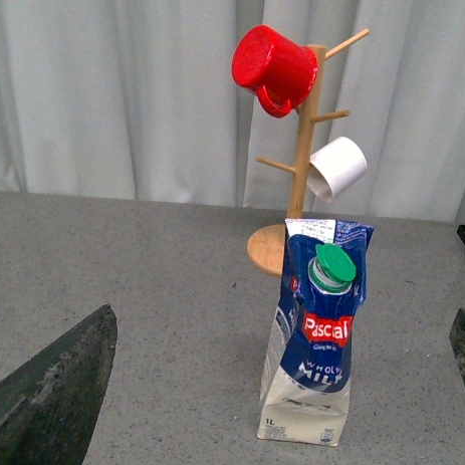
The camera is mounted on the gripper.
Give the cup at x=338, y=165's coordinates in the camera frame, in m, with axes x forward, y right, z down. [0.527, 0.125, -0.108]
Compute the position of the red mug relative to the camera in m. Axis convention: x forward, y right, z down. [0.408, 0.029, -0.186]
